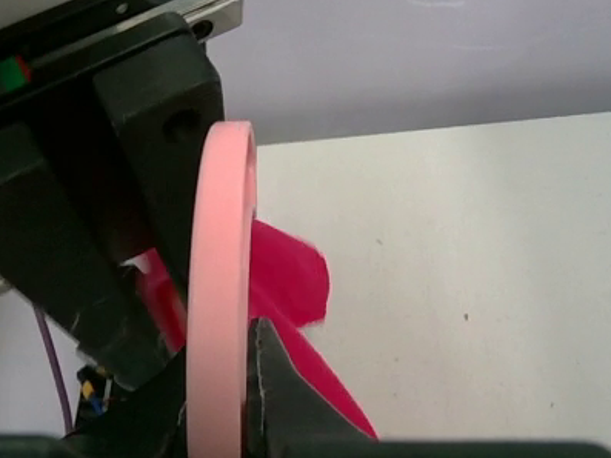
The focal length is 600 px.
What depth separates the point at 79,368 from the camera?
0.588 m

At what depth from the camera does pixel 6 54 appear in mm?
113

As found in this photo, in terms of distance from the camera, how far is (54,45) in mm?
116

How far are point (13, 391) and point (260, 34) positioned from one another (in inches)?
17.97

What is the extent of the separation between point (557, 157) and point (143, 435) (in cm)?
69.2

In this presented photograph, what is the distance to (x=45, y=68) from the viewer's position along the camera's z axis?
0.370 ft

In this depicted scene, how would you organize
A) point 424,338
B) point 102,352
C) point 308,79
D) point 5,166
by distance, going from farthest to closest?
point 308,79
point 424,338
point 102,352
point 5,166

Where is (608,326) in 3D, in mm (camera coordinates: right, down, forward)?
(276, 90, 562)

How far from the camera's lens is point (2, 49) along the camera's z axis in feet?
0.369

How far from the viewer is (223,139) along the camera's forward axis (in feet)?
0.340

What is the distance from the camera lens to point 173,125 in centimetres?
12.1

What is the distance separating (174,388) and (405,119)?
707mm

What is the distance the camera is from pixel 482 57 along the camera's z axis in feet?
2.298

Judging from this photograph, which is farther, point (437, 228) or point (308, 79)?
point (308, 79)

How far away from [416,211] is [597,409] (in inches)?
10.29

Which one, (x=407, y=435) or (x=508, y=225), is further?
(x=508, y=225)

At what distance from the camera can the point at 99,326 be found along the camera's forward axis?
14.2cm

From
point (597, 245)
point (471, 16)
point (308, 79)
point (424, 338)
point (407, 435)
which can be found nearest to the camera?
point (407, 435)

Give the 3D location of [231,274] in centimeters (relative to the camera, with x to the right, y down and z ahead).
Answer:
(-1.1, 0.7, 8.8)

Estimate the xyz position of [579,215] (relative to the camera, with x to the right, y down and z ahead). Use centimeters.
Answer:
(28.1, -1.3, 64.0)

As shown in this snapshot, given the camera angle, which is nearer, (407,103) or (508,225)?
(508,225)

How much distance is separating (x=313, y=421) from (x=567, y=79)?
74.1 cm

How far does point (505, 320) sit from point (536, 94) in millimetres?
312
